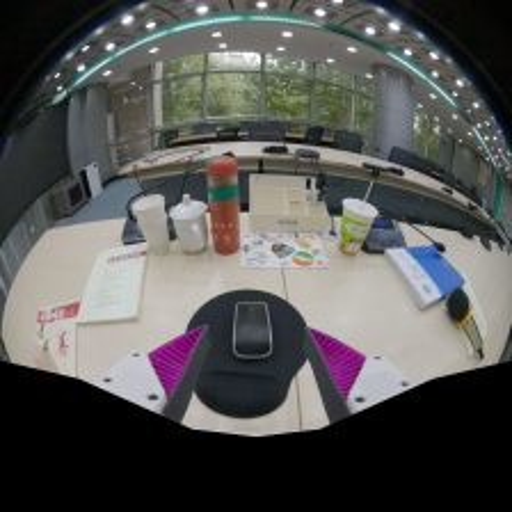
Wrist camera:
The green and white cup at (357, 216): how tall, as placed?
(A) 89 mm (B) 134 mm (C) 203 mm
B

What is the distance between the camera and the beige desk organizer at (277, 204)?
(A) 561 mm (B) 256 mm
A

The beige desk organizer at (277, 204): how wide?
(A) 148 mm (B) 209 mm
B

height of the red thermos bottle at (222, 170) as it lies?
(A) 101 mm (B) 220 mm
B

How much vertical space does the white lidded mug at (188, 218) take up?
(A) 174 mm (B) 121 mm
B

